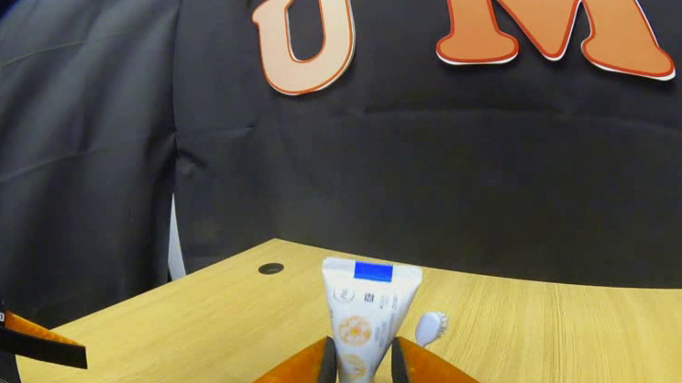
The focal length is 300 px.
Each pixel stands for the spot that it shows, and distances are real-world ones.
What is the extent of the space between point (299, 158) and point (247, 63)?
13.01 inches

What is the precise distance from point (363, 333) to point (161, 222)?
2.749 ft

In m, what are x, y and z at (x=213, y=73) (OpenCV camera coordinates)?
(-0.355, -0.375, 0.699)

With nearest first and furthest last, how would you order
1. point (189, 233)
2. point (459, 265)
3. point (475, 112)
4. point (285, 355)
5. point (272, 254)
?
1. point (285, 355)
2. point (475, 112)
3. point (459, 265)
4. point (272, 254)
5. point (189, 233)

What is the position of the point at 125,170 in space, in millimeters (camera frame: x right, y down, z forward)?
(-658, -89, 716)

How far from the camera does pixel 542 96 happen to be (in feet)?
1.007

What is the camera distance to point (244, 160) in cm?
72.3

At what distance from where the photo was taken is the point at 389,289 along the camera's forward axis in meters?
0.115

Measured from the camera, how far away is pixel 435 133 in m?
0.427

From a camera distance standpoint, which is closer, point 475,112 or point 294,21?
point 475,112

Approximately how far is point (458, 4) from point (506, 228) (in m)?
0.398

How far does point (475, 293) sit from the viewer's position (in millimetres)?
398

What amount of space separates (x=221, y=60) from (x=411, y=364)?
2.849ft

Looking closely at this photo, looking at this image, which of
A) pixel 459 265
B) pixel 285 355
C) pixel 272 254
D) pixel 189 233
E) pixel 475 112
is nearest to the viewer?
pixel 285 355

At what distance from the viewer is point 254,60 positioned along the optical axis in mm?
636

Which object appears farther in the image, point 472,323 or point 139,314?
point 139,314

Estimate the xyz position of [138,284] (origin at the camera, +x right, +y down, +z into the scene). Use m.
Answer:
(-0.636, 0.307, 0.710)

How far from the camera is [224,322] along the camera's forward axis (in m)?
0.381

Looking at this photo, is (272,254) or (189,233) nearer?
(272,254)

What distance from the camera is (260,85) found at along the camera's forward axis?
641mm

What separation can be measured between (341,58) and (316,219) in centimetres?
39.0

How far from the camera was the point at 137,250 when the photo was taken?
2.322ft

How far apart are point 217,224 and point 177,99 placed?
0.427m
